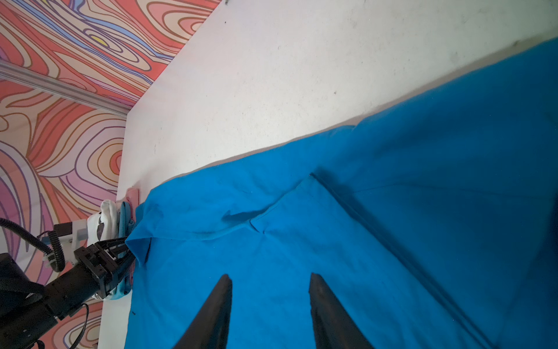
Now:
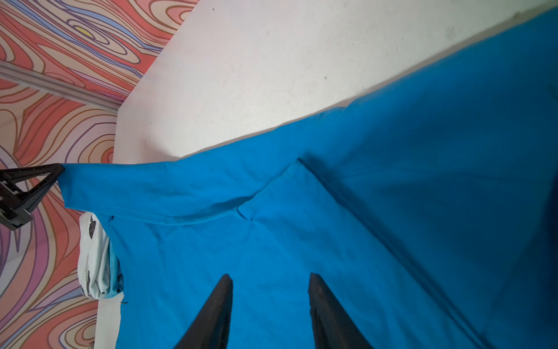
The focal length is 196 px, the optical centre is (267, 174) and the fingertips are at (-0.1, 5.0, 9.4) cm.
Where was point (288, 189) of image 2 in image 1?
[301, 203]
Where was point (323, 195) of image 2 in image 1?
[335, 209]
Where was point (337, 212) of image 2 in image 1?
[349, 225]
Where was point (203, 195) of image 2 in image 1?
[215, 208]
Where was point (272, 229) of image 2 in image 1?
[284, 241]
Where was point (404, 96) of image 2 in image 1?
[411, 116]
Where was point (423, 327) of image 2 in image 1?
[438, 338]
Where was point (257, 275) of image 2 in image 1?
[266, 285]
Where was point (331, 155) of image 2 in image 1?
[342, 171]
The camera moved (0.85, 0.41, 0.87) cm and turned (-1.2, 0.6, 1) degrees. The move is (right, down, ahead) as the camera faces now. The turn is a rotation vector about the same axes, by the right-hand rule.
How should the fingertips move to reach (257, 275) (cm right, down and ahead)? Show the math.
Same point in image 1: (266, 285)
Lens distortion: small
With the camera's turn undone = (266, 285) rotated by (1.2, -0.6, -1) degrees = (266, 280)
Parallax in x = 266 - 257 = 9 px, too small to triangulate
Estimated depth ≈ 19.0 cm
Right of the camera ≈ -1.0 cm
Down from the camera ≈ 9.2 cm
Offset = (right, down, depth) - fingertips = (-1.0, 9.2, 19.0) - (-0.1, 5.0, 9.4) = (-0.9, 4.2, 9.6) cm
Between the fingers? no
